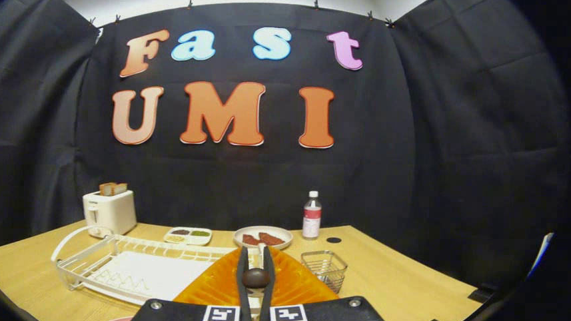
dish rack position in the image:
(134, 269)
sauce tray (x, y):
(188, 236)
can see the bottle:
yes
toaster (x, y):
(109, 212)
